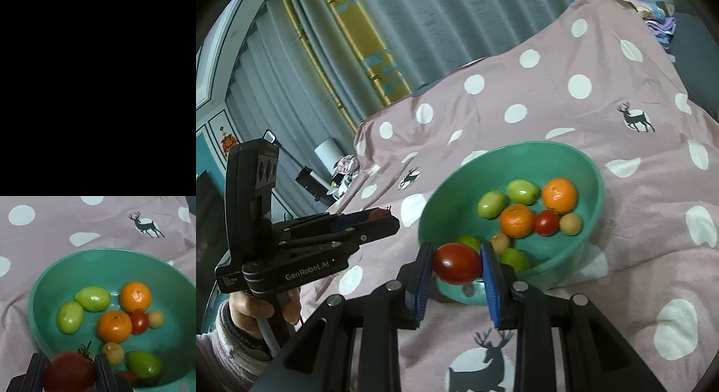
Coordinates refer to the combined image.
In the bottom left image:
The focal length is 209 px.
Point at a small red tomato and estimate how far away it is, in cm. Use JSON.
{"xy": [139, 322], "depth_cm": 26.0}
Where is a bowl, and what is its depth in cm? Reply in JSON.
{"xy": [45, 290], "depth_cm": 24.6}
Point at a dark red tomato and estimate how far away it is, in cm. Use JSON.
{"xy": [69, 377], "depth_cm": 10.2}
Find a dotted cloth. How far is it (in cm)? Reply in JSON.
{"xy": [4, 216], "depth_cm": 47.7}
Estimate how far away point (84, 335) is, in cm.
27.4
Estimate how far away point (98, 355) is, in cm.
11.7
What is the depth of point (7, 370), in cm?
22.4
